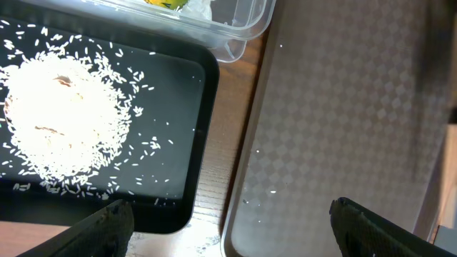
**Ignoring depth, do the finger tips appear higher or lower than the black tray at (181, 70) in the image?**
Lower.

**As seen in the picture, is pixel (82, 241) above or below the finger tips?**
Below.

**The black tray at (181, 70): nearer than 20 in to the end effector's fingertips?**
Yep.

